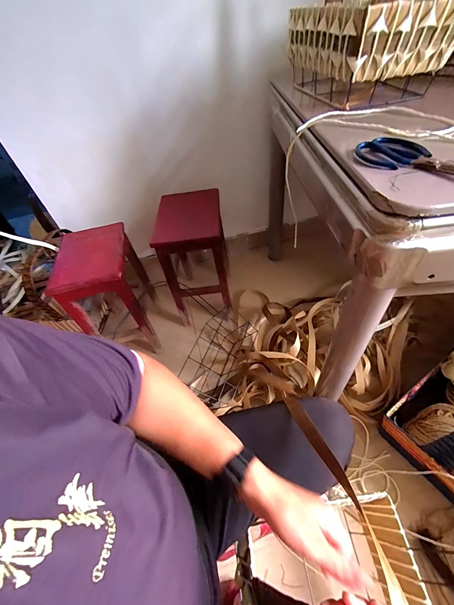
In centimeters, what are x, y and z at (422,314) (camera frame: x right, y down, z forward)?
(79.6, 5.0, 107.3)

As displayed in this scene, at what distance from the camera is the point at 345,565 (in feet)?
0.842

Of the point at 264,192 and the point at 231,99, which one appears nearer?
the point at 231,99

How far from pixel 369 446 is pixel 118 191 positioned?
1522 millimetres

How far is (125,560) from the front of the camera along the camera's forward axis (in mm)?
194

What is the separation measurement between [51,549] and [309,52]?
91.6 centimetres

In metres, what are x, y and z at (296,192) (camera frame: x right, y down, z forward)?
(0.341, -0.539, 1.291)

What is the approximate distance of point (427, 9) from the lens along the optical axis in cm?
45.0

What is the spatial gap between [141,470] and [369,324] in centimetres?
45.3

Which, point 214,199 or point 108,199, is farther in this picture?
point 108,199

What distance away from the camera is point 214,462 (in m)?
0.313

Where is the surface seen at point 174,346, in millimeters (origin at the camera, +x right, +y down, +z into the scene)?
(-241, 200, 1198)

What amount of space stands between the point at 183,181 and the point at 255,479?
125.2cm

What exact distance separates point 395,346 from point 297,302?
415 millimetres

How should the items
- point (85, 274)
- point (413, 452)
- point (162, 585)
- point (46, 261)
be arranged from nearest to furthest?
point (162, 585)
point (413, 452)
point (85, 274)
point (46, 261)

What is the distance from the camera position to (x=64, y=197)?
1.340m

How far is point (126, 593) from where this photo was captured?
0.613ft

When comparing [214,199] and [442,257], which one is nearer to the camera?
[442,257]

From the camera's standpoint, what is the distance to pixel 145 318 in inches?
38.53

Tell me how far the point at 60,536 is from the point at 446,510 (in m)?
0.975

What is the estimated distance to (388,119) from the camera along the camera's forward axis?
1.714ft

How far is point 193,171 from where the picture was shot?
122.9cm

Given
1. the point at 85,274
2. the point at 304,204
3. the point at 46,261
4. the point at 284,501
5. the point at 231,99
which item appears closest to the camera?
the point at 284,501
